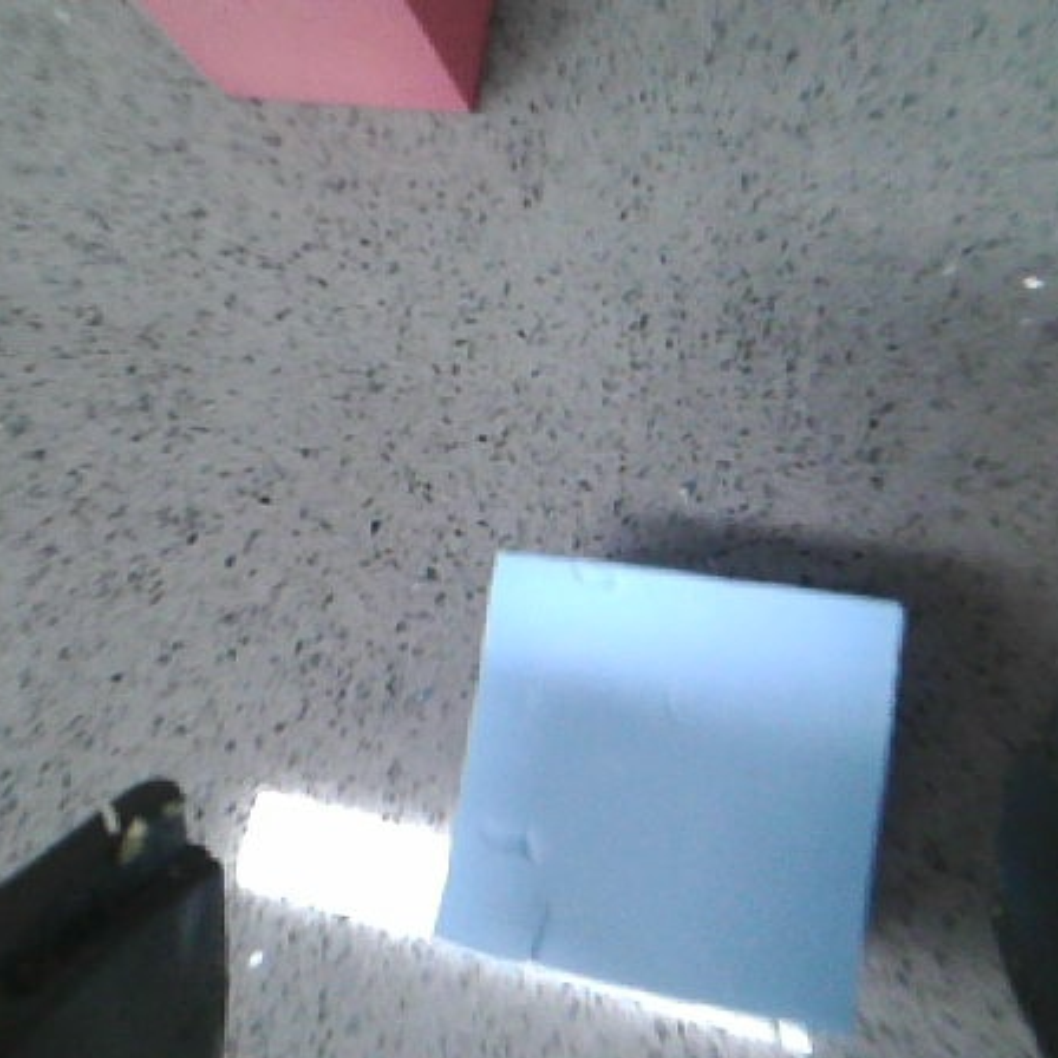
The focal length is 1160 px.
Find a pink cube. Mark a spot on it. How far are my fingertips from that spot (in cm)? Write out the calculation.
Where the fingertips would meet: at (605, 858), depth ≈ 11.7 cm
Pink cube: at (376, 53), depth ≈ 23.7 cm
Ahead = object depth - fingertip depth = 23.7 - 11.7 = 12.0 cm
Right of the fingertips ≈ -4.3 cm
Down from the fingertips ≈ -13.0 cm
Total distance = sqrt(ahead^2 + right^2 + down^2) = sqrt(12.0^2 + (-4.3)^2 + (-13.0)^2) = 18.2 cm
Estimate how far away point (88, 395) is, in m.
0.266
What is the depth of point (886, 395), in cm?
23.0
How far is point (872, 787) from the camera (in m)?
0.165
